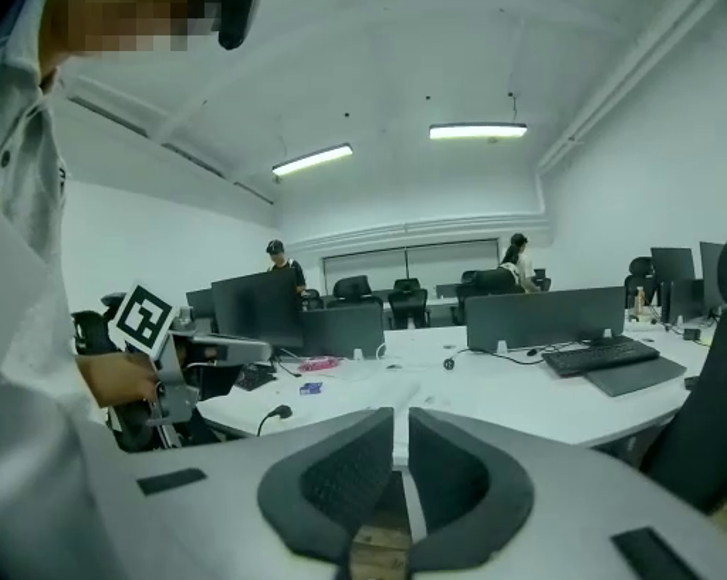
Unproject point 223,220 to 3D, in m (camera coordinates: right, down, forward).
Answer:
(-2.395, -1.175, 3.363)

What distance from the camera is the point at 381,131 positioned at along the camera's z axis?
283.8 centimetres

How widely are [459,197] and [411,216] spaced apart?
0.877 m

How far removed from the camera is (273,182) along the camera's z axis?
4076 millimetres

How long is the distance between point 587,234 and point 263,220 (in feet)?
18.575

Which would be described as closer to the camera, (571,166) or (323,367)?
(323,367)

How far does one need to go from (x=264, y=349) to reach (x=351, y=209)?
388.8cm

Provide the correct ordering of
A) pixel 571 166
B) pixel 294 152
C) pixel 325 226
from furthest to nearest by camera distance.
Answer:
1. pixel 325 226
2. pixel 294 152
3. pixel 571 166

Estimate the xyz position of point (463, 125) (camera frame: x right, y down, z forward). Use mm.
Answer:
(1089, -1962, 1994)

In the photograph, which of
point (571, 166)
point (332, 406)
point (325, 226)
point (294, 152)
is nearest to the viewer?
point (332, 406)

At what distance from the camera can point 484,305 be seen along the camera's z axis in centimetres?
79.4

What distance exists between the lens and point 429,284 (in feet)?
13.299

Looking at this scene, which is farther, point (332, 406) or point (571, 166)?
point (571, 166)

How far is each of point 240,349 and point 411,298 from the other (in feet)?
8.461

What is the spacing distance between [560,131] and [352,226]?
12.626 ft

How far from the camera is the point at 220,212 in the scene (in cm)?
331.1

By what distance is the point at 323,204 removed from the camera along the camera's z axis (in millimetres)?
4024

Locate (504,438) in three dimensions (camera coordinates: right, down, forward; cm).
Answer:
(5.2, 5.8, 6.0)

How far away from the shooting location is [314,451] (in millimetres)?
64

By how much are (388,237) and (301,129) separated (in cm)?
220.3

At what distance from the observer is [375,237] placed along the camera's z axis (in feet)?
12.383

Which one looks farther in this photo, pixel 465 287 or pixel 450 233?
pixel 450 233

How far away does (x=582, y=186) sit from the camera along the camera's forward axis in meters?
1.883
